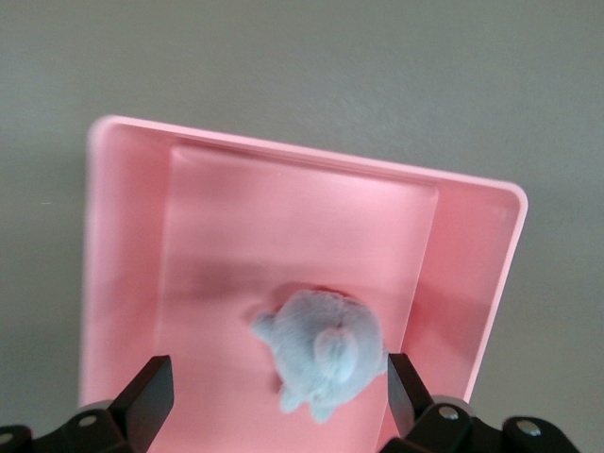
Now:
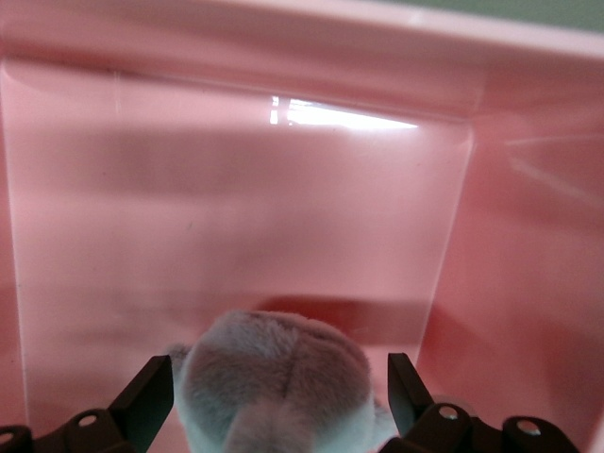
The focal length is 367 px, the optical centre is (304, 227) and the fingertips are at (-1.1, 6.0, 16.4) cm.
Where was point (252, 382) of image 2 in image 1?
[322, 322]
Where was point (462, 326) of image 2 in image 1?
[435, 291]
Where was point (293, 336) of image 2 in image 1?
[340, 302]
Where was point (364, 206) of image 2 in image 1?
[377, 230]
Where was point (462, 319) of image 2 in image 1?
[436, 287]
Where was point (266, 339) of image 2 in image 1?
[326, 303]
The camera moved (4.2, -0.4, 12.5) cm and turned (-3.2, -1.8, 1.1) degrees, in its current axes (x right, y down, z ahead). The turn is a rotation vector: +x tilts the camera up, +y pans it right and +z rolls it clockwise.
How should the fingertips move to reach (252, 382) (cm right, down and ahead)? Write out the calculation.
Match in image 1: (322, 322)
Lens distortion: small
Corrected for the turn = (322, 322) rotated by (3.2, 1.8, -1.1) degrees = (335, 300)
Parallax in x = 335 − 252 = 83 px
Pixels from centre = 335 − 304 = 31 px
Depth = (focal length × move right − pixels from centre × move ahead) ÷ parallax = (367 × 4.2 − 31 × 12.5) ÷ 83 = (1541.4 − 387.5) ÷ 83 = 1153.9 ÷ 83 = 13.9 cm
Right of the camera = (x − centre x) × depth ÷ focal length = (252 − 304) × 13.9 ÷ 367 = -2.0 cm
Down from the camera = (y − centre y) × depth ÷ focal length = (382 − 227) × 13.9 ÷ 367 = 5.9 cm
From the fingertips = (right, down, depth) − fingertips = (-2.0, 5.9, 13.9) − (-1.1, 6.0, 16.4) = (-0.9, -0.1, -2.5) cm
Between the fingers? yes
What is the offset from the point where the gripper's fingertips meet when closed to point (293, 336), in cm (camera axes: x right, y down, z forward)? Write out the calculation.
Match in image 1: (340, 302)
Lens distortion: small
Corrected for the turn = (340, 302) rotated by (3.2, 1.8, -1.1) degrees = (353, 280)
Parallax in x = 353 − 293 = 60 px
Pixels from centre = 353 − 304 = 49 px
Depth = (focal length × move right − pixels from centre × move ahead) ÷ parallax = (367 × 4.2 − 49 × 12.5) ÷ 60 = (1541.4 − 612.5) ÷ 60 = 928.9 ÷ 60 = 15.5 cm
Right of the camera = (x − centre x) × depth ÷ focal length = (293 − 304) × 15.5 ÷ 367 = -0.5 cm
Down from the camera = (y − centre y) × depth ÷ focal length = (336 − 227) × 15.5 ÷ 367 = 4.6 cm
From the fingertips = (right, down, depth) − fingertips = (-0.5, 4.6, 15.5) − (-1.1, 6.0, 16.4) = (0.6, -1.4, -0.9) cm
Between the fingers? maybe
